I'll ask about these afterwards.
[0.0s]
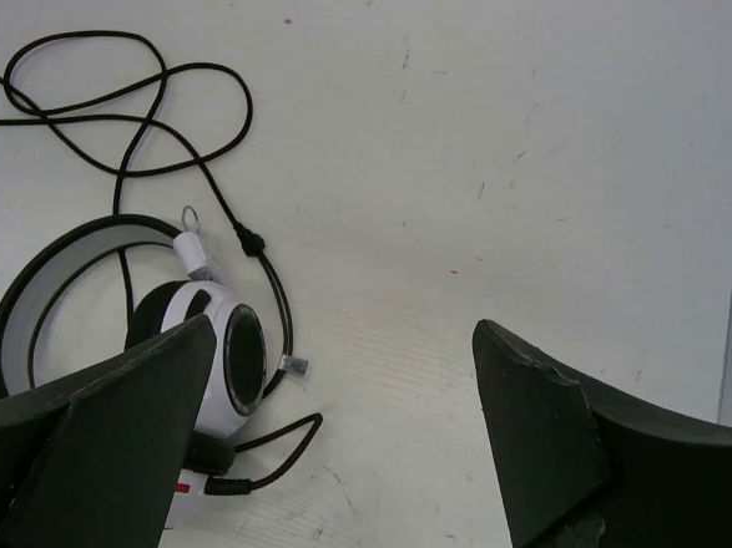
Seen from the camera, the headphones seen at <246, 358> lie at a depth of 28.8 centimetres.
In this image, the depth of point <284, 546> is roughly 30.5 centimetres.
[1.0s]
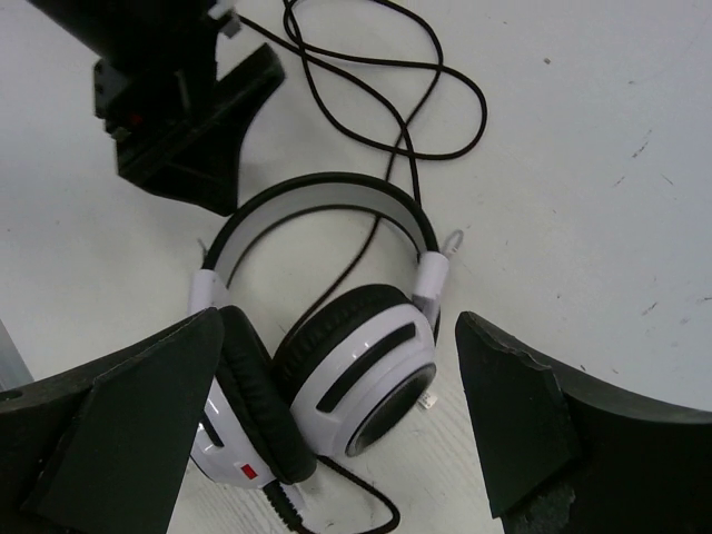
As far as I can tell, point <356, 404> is 20.4 centimetres from the camera.
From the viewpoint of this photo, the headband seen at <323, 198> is 32.0 centimetres away.
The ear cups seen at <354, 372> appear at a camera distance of 20.2 centimetres.
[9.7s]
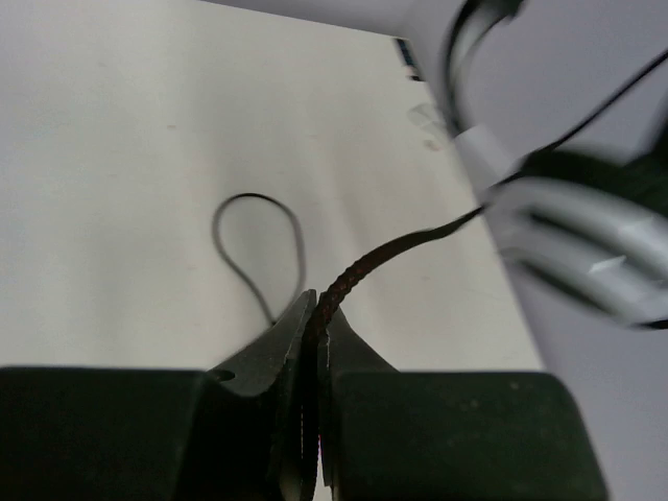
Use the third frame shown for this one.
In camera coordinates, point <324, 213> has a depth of 57.2 centimetres.
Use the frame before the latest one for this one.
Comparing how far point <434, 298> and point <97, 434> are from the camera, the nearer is point <97, 434>.
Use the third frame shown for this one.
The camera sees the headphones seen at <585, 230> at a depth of 16.4 centimetres.
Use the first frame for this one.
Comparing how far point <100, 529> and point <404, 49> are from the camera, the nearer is point <100, 529>.
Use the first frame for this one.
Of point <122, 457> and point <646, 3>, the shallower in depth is point <122, 457>.
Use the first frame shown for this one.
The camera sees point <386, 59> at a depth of 40.6 centimetres.
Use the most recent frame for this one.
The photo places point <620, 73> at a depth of 49.8 centimetres.
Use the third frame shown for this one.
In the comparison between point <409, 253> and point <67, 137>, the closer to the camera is point <67, 137>.
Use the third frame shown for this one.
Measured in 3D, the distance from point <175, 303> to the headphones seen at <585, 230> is 40.0 centimetres.
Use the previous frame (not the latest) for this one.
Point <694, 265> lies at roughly 31.6 centimetres from the camera.
